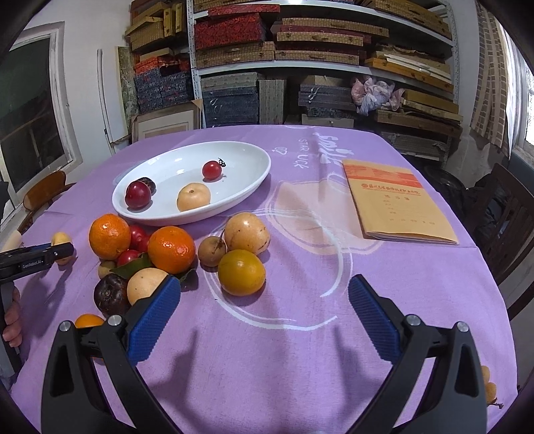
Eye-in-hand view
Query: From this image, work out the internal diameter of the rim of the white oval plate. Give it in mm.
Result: Approximately 247 millimeters.
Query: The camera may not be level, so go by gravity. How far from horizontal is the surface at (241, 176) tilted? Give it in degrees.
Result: Approximately 4 degrees.
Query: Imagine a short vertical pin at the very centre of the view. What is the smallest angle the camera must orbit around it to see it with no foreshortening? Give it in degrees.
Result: Approximately 38 degrees.
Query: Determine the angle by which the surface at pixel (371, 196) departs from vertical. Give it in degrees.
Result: Approximately 87 degrees.
